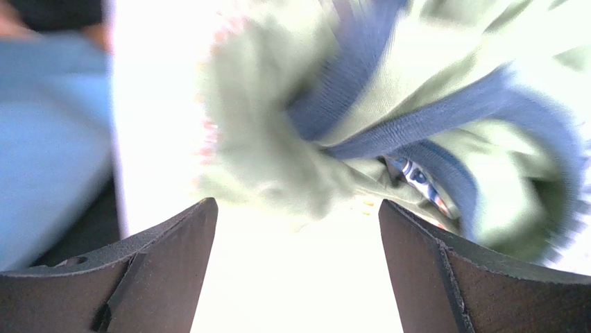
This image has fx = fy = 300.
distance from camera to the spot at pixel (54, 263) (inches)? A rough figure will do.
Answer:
7 inches
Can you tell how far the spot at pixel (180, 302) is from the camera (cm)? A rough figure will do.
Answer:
10 centimetres
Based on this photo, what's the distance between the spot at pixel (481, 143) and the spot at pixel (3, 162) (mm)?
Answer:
246 millimetres
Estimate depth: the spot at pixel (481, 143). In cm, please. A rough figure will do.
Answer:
14 centimetres
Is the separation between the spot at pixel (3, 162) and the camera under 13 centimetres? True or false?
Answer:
false
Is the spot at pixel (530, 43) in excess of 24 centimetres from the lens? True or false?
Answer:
false
